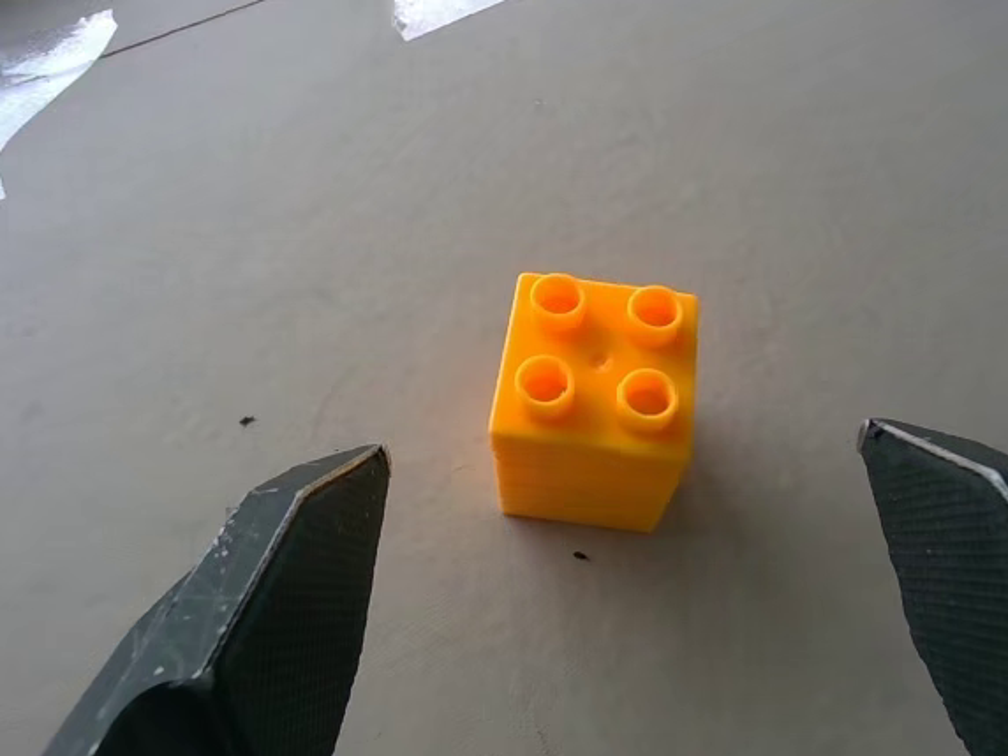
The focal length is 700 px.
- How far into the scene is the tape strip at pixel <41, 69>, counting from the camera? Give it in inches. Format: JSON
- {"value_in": 7.3}
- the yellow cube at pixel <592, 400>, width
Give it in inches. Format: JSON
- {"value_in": 1.2}
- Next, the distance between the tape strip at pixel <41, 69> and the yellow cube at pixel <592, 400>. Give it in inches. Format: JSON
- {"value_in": 7.5}
